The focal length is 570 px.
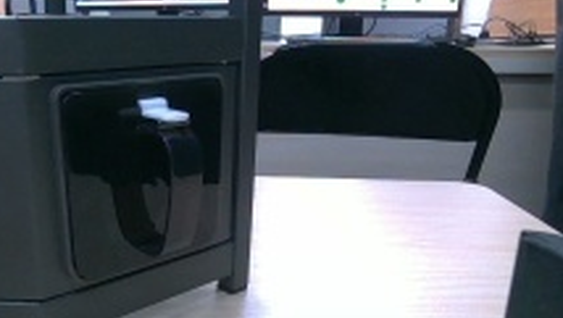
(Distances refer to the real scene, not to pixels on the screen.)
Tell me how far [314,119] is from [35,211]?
0.94 meters

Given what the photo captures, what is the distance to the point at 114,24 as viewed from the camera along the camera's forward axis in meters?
0.19

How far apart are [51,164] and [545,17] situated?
2.07 m

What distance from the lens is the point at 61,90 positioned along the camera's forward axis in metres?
0.18

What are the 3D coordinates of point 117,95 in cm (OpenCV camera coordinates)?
(-5.8, -2.2, 19.7)

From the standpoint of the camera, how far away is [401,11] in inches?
74.33

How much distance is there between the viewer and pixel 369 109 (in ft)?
3.50

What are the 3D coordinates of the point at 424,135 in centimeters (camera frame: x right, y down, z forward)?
(24.4, -3.8, 106.7)

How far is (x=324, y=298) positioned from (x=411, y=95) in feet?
2.62

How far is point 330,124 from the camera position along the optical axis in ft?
3.60

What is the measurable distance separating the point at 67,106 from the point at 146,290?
0.272 feet

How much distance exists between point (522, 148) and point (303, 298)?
1.42 metres

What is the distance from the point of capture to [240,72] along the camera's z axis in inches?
9.27

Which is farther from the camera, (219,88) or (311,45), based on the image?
(311,45)

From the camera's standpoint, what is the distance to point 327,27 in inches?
77.72

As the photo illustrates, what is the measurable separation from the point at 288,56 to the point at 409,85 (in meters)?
0.21

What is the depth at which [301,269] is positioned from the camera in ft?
1.05

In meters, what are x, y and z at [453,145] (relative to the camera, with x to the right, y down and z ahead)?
(0.301, -0.020, 1.098)

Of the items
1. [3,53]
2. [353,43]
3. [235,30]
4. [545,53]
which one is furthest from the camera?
[545,53]

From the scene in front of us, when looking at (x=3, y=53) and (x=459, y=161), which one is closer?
(x=3, y=53)

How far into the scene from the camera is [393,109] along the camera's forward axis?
1.06 metres

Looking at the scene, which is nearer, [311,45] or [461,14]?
[311,45]

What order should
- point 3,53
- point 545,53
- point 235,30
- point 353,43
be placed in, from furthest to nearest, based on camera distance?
point 545,53 > point 353,43 > point 235,30 > point 3,53
